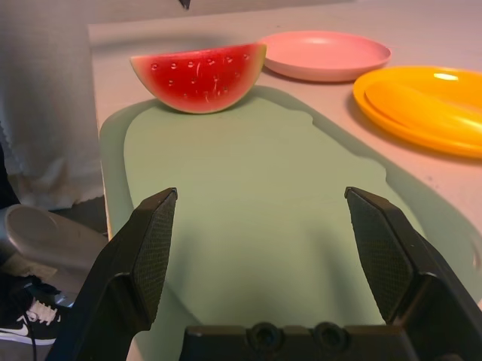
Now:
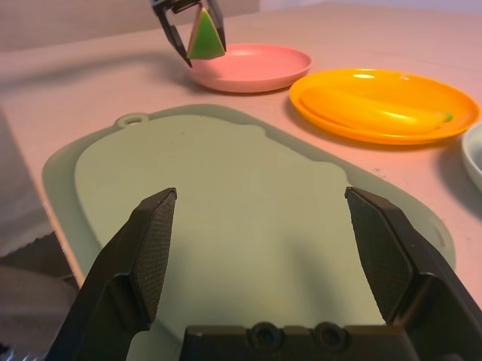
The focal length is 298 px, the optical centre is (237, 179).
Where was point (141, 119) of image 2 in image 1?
hidden
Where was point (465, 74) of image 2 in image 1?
out of view
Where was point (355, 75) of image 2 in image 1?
[435, 74]
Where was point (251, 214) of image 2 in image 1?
[276, 197]
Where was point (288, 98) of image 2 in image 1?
[351, 90]
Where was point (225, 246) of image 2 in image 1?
[243, 220]
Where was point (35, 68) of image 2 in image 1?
[125, 39]
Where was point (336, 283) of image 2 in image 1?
[341, 280]
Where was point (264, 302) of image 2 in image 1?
[263, 279]
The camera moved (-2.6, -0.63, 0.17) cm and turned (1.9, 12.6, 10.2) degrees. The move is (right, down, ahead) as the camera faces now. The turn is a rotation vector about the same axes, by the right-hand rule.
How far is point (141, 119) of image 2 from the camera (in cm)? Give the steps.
In image 1: hidden, so can't triangulate
Depth ≈ 33.7 cm
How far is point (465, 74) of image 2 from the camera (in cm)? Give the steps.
In image 1: out of view, so can't triangulate
Depth ≈ 41.7 cm
